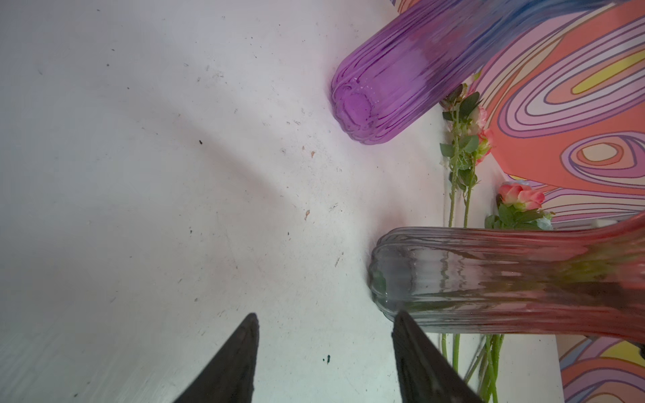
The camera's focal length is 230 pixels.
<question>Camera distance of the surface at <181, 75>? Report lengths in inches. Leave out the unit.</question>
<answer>7.2</answer>
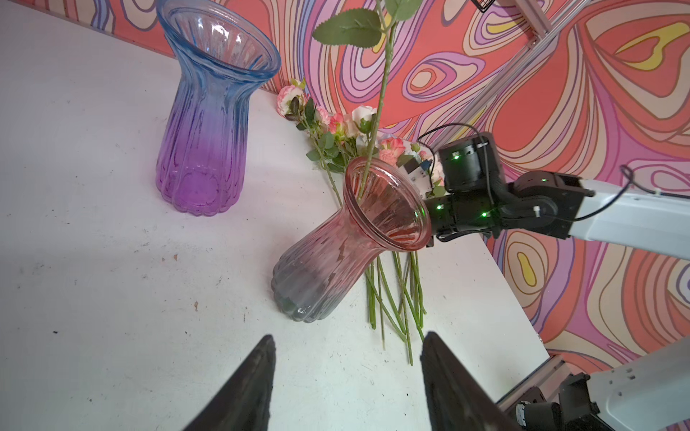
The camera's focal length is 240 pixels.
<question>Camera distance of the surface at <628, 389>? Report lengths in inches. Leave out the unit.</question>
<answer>12.6</answer>
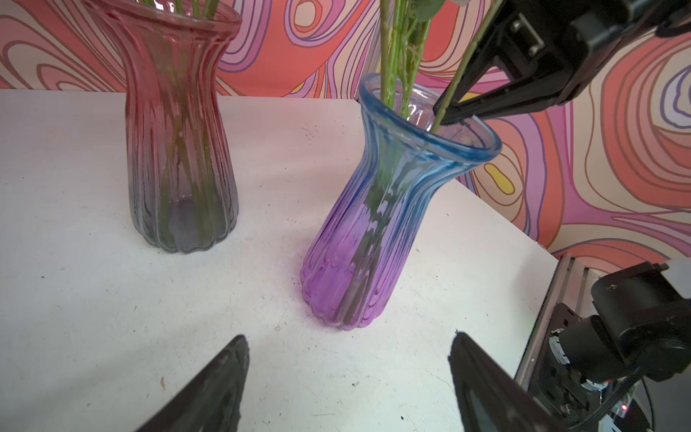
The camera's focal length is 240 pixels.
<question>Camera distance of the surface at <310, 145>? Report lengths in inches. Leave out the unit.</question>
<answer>20.5</answer>
